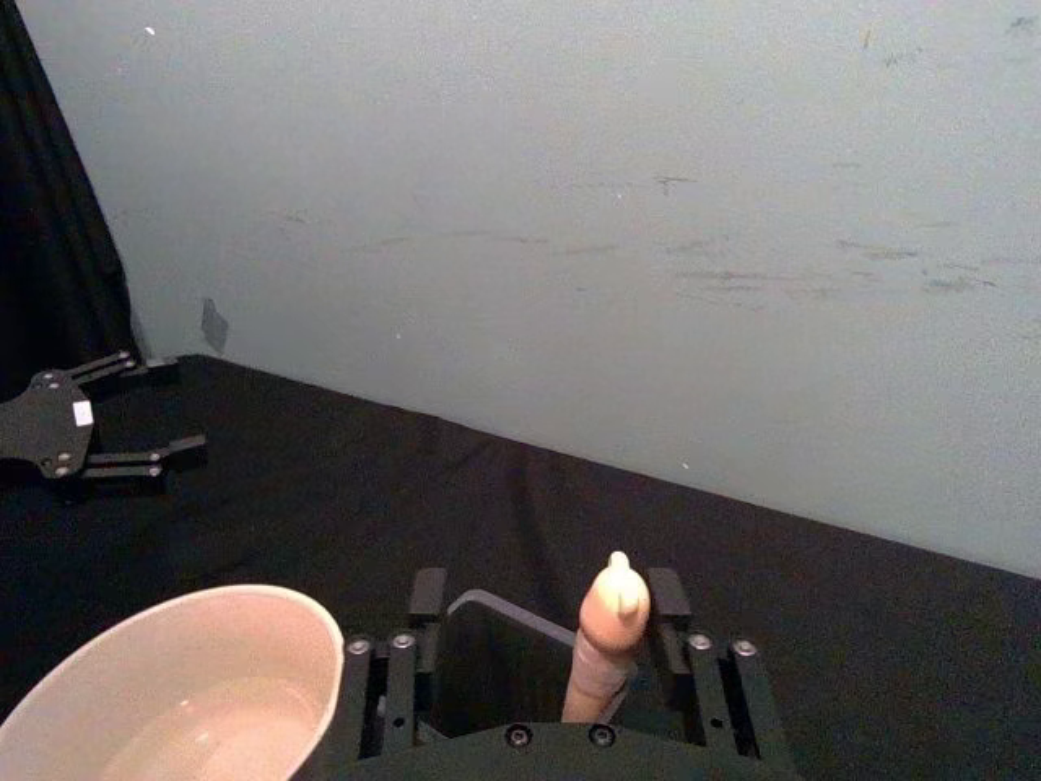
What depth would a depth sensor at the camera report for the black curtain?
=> about 850 millimetres
